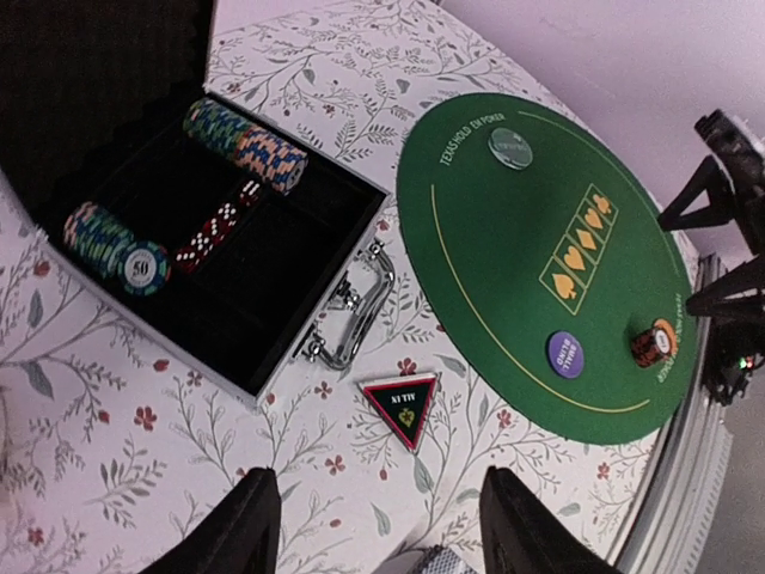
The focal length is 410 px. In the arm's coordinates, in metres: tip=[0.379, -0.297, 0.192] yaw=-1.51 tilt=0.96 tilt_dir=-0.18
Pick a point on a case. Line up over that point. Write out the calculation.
Case: pixel (102, 77)
Going straight down, the gripper lands at: (294, 477)
Error right in the picture: about -0.170 m
Error up in the picture: about 0.220 m
Picture right, in the arm's axes = (cos(yaw), sin(yaw)) = (cos(-1.51), sin(-1.51)) = (0.061, -0.998)
Picture up, in the arm's axes = (-sin(yaw), cos(yaw)) = (0.998, 0.061)
Move = error right * picture right + error up * picture up = -0.170 * (0.061, -0.998) + 0.220 * (0.998, 0.061) = (0.209, 0.183) m
Target = tip + move = (0.379, -0.297) + (0.209, 0.183) = (0.588, -0.114) m
Distance to move = sqrt(0.209^2 + 0.183^2) = 0.278 m
Lined up already (within 0.02 m)? 0.278 >= 0.02, so no
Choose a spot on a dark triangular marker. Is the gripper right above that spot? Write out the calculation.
Dark triangular marker: pixel (402, 400)
Going straight down, the gripper lands at: (294, 477)
Error right in the picture: about 0.078 m
Error up in the picture: about 0.058 m
Picture right, in the arm's axes = (cos(yaw), sin(yaw)) = (cos(-1.51), sin(-1.51)) = (0.061, -0.998)
Picture up, in the arm's axes = (-sin(yaw), cos(yaw)) = (0.998, 0.061)
Move = error right * picture right + error up * picture up = 0.078 * (0.061, -0.998) + 0.058 * (0.998, 0.061) = (0.063, -0.074) m
Target = tip + move = (0.379, -0.297) + (0.063, -0.074) = (0.442, -0.371) m
Distance to move = sqrt(0.063^2 + (-0.074)^2) = 0.097 m
Lined up (within 0.02 m)? 0.097 >= 0.02, so no
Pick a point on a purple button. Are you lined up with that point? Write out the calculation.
Purple button: pixel (564, 349)
Going straight down, the gripper lands at: (294, 477)
Error right in the picture: about 0.247 m
Error up in the picture: about 0.109 m
Picture right, in the arm's axes = (cos(yaw), sin(yaw)) = (cos(-1.51), sin(-1.51)) = (0.061, -0.998)
Picture up, in the arm's axes = (-sin(yaw), cos(yaw)) = (0.998, 0.061)
Move = error right * picture right + error up * picture up = 0.247 * (0.061, -0.998) + 0.109 * (0.998, 0.061) = (0.124, -0.240) m
Target = tip + move = (0.379, -0.297) + (0.124, -0.240) = (0.503, -0.537) m
Distance to move = sqrt(0.124^2 + (-0.240)^2) = 0.270 m
Lined up (within 0.02 m)? 0.270 >= 0.02, so no
